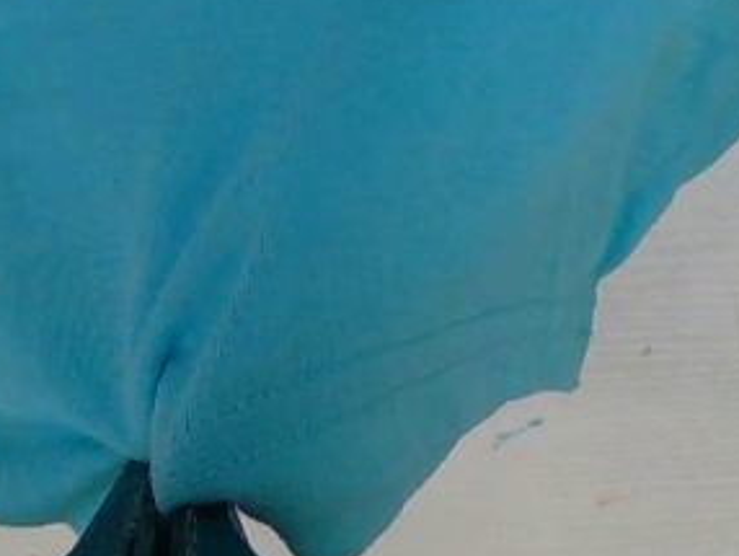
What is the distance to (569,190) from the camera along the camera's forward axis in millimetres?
236

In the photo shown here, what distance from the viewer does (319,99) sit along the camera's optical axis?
229mm

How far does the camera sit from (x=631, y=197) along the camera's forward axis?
0.820 ft

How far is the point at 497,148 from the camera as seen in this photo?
227 millimetres

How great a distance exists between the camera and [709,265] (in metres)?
0.272

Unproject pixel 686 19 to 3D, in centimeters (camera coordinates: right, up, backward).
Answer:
(6.7, 5.5, -22.8)

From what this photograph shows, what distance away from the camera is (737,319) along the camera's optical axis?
0.279 m

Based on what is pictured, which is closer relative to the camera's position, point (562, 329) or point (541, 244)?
point (541, 244)

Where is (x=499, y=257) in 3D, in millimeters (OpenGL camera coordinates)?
(29, 5, -236)

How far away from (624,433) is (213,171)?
0.143 meters

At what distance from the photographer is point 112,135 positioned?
23.5 centimetres

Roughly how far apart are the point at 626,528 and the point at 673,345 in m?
0.065

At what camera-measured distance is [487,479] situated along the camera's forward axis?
30.7cm

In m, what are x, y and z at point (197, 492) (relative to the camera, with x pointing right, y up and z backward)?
(-0.022, -0.027, -0.124)

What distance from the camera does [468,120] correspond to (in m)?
0.226

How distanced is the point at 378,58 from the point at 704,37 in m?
0.071

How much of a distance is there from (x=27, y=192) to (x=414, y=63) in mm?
98

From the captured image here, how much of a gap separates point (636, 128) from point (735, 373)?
88 mm

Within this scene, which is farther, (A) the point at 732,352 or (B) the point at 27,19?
(A) the point at 732,352

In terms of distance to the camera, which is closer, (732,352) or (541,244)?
(541,244)
